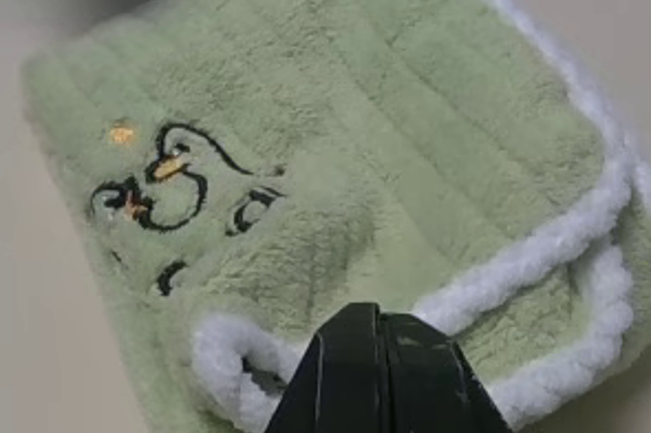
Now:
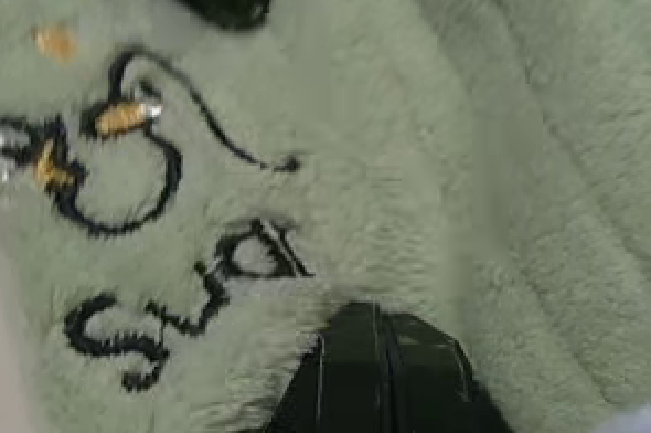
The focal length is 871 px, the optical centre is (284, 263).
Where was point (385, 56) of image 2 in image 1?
[331, 126]
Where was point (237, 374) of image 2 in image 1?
[250, 285]
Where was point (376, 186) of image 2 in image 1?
[328, 193]
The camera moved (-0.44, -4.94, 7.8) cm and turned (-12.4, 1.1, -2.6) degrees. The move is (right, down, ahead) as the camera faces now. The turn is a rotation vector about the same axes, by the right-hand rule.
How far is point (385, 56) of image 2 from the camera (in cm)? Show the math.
In image 1: (331, 126)
Lens distortion: small
With the camera's turn undone = (331, 126) rotated by (12.4, -1.1, 2.6) degrees = (327, -75)
Disparity in y = -75 - 56 = -131 px
Pixels from centre = -75 - 263 = -338 px
Depth = (focal length * move down - pixels from centre * move ahead) / disparity = (871 * (-4.94) - (-338) * 7.8) / (-131) = (-4302.74 - (-2636.4)) / (-131) = -1666.34 / (-131) = 12.7 cm
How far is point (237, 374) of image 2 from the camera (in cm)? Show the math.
In image 1: (250, 285)
Lens distortion: small
With the camera's turn undone = (250, 285) rotated by (12.4, -1.1, 2.6) degrees = (236, 92)
Disparity in y = 92 - 374 = -282 px
Pixels from centre = 92 - 263 = -171 px
Depth = (focal length * move down - pixels from centre * move ahead) / disparity = (871 * (-4.94) - (-171) * 7.8) / (-282) = (-4302.74 - (-1333.8)) / (-282) = -2968.94 / (-282) = 10.5 cm
